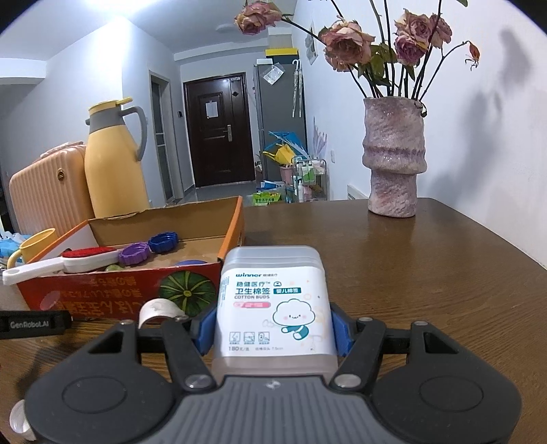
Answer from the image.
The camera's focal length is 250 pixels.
- depth at point (325, 343) (centimeters): 10.3
- distance from point (179, 102) to point (222, 93) (centimeters): 79.1
- point (238, 256)/point (179, 102) farther from lens: point (179, 102)
- straight-line distance point (109, 179) to point (325, 343) (centimeters): 53.1
- farther one between point (109, 179) and point (270, 83): point (270, 83)
- camera-to-point (222, 93) distance (centimeters): 384.6
